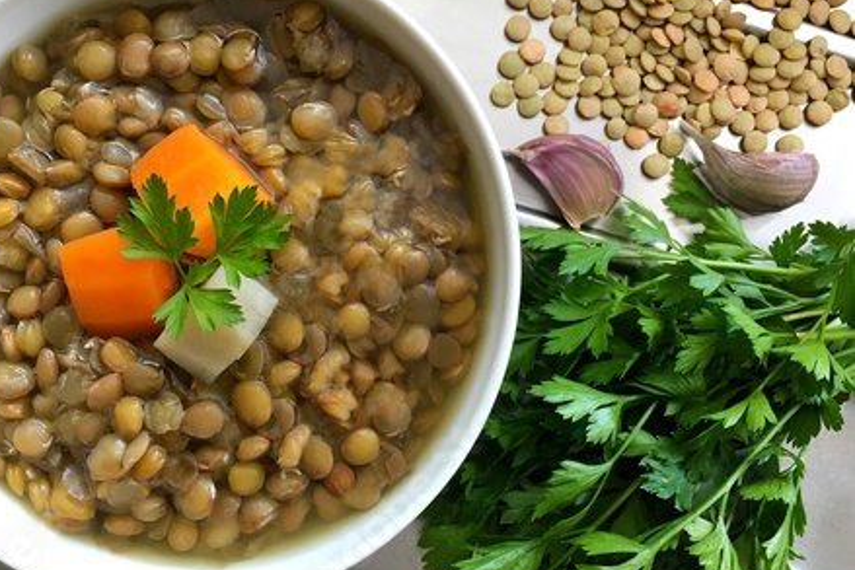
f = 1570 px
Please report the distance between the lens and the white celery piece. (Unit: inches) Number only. 12.0
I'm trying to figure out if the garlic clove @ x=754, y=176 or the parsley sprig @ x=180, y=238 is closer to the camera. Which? parsley sprig
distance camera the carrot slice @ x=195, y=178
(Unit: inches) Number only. 12.0
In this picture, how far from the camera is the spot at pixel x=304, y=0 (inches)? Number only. 12.6
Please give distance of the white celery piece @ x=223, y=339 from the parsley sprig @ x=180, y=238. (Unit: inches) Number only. 0.9
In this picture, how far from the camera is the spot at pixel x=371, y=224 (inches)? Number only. 12.4
